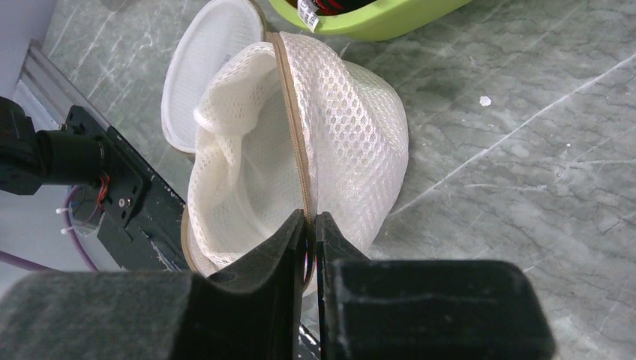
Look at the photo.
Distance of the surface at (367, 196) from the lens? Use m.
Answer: Somewhere near 0.182m.
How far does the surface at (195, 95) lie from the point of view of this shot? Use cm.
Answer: Somewhere near 32.1cm.
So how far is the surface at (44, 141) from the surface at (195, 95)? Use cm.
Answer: Best guess: 18.2cm.
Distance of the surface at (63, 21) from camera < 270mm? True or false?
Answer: False
